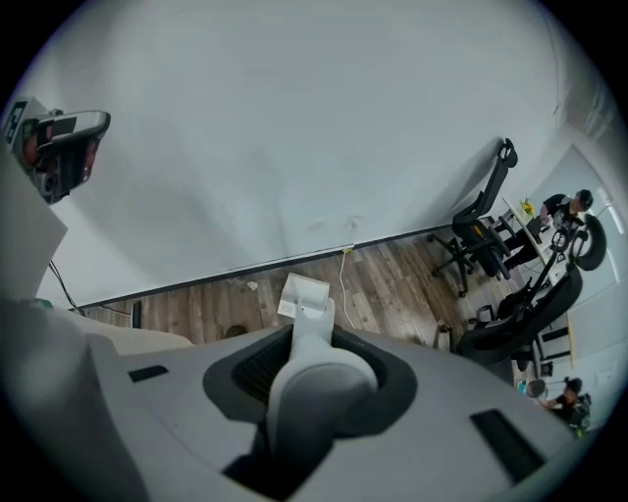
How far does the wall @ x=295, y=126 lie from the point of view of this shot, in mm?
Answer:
345 millimeters
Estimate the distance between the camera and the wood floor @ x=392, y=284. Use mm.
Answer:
1026 millimeters
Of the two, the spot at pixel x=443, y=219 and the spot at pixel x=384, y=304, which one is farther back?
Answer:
The spot at pixel x=443, y=219
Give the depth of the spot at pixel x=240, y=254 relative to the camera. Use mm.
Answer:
767 millimeters
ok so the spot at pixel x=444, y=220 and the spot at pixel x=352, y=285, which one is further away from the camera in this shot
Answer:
The spot at pixel x=444, y=220
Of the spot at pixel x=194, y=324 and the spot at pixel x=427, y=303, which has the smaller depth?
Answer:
The spot at pixel x=194, y=324
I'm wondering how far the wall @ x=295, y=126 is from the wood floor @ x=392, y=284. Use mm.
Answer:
1110 millimeters
